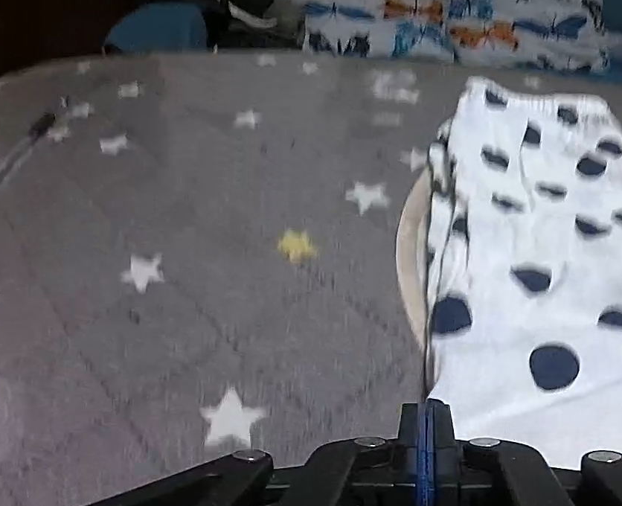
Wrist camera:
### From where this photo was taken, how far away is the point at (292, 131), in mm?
382 millimeters

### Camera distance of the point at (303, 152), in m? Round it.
0.36 meters

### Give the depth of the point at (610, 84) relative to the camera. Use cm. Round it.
52 centimeters

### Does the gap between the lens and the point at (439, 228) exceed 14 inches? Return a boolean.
false

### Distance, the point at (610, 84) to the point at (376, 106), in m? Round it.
0.29 meters

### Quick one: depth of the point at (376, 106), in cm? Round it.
42 centimeters

